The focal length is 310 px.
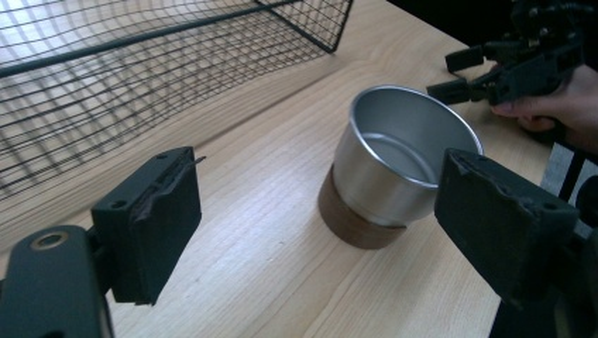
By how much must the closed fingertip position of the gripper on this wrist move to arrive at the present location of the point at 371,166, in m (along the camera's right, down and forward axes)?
(0.032, 0.003, 0.046)

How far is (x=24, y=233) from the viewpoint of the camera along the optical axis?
174 mm

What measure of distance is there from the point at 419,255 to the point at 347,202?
78 millimetres

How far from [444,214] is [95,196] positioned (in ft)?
0.67

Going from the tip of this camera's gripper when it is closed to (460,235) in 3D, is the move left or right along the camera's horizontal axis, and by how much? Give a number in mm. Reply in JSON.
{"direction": "right", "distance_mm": 43}

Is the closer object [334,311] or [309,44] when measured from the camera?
[334,311]

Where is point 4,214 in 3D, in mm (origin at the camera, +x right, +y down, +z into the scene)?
(-172, 27, 178)

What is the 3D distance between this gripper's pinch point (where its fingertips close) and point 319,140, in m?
0.16

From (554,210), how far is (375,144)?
157 mm

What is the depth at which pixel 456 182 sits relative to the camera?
9.1cm

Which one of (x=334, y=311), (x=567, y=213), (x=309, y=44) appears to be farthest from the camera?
(x=309, y=44)

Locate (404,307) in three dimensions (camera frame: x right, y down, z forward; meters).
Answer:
(0.067, 0.088, 0.193)

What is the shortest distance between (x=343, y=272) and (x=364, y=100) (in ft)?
0.36

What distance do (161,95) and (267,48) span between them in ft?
0.44

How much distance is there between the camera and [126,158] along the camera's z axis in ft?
0.71

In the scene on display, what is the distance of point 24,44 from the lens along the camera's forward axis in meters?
0.27

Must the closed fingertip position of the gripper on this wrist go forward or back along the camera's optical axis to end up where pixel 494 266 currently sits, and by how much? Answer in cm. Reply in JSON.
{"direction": "back", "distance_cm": 3.1}

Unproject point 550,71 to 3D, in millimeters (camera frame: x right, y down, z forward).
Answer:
(226, -88, 272)

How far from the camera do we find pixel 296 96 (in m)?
0.30

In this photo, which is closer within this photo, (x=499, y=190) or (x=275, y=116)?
(x=499, y=190)

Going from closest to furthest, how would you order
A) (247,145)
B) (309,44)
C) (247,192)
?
(247,192) < (247,145) < (309,44)

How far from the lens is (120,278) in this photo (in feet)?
0.23

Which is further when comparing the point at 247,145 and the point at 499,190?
the point at 247,145

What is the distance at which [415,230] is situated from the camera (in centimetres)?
23.1

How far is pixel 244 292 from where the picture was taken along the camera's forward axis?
179 mm

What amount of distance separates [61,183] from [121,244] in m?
0.17

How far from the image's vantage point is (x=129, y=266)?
69 mm
